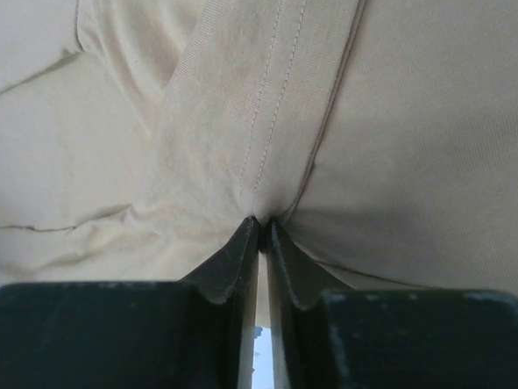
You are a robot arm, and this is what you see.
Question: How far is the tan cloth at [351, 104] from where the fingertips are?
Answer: I'd put it at 6.2 centimeters.

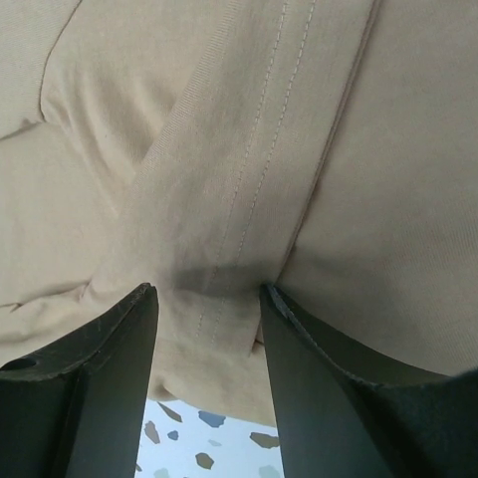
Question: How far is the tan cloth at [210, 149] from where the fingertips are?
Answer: I'd put it at 5.3 centimeters.

